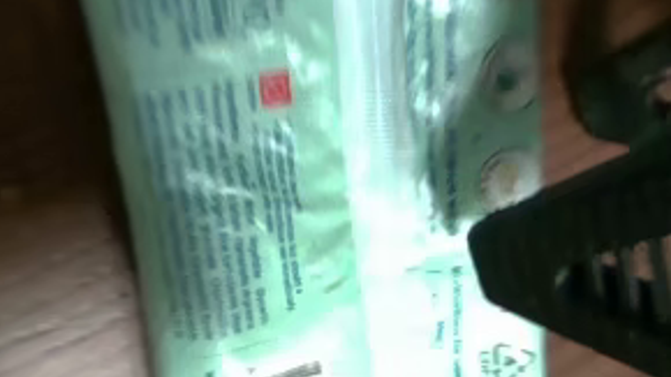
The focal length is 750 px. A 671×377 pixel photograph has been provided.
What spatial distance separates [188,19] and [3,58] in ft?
0.113

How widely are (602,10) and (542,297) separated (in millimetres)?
79

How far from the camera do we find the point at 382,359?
0.441 feet

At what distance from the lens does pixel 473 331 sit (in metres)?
0.141

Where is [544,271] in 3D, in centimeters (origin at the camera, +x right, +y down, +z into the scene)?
(3.2, 1.3, 11.5)

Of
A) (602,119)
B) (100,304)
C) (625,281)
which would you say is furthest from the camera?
(602,119)

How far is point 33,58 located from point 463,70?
7.1cm

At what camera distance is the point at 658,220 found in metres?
0.098

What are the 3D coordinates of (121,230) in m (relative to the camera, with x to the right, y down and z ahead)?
(-0.038, 0.008, 0.133)

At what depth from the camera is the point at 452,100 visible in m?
0.128

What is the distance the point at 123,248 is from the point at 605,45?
112 millimetres

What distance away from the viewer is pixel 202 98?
0.373 feet

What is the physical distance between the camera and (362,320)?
0.431 feet

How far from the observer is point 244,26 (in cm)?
11.3

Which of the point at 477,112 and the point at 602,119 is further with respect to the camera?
the point at 602,119

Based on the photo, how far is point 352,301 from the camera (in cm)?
13.0

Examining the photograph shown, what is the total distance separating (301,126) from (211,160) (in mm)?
16

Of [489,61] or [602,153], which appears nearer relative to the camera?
[489,61]

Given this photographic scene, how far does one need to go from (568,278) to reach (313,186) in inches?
1.67

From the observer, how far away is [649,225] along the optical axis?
9.9cm

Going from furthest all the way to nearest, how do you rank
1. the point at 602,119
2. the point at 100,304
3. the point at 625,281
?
the point at 602,119 → the point at 100,304 → the point at 625,281

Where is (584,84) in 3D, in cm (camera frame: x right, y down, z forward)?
(5.3, -2.2, 16.6)
